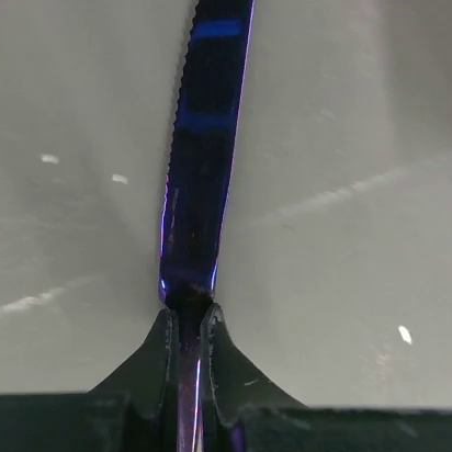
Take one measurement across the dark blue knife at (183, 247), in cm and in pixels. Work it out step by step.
Real size: about 1.8 cm
Opposite edges: (162, 245), (217, 252)
Size in the image = sqrt((217 - 162)^2 + (252 - 245)^2) = 55 px
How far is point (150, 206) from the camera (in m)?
0.135
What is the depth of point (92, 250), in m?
0.139
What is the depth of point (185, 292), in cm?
14.3
